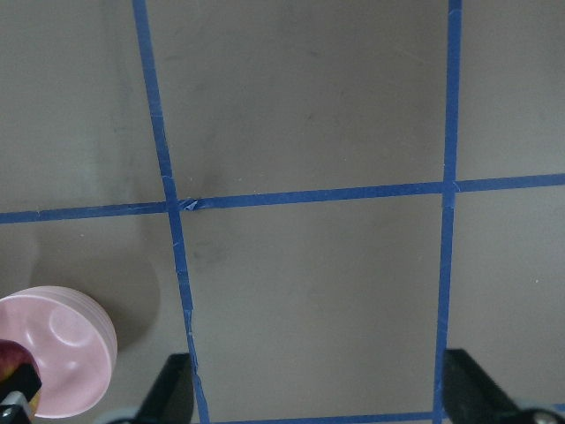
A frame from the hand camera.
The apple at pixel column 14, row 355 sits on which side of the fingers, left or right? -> Left.
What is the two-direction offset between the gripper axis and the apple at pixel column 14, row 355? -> 20.4 centimetres to the left, 5.6 centimetres down.
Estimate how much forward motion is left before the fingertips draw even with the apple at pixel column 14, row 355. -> 12.1 centimetres.
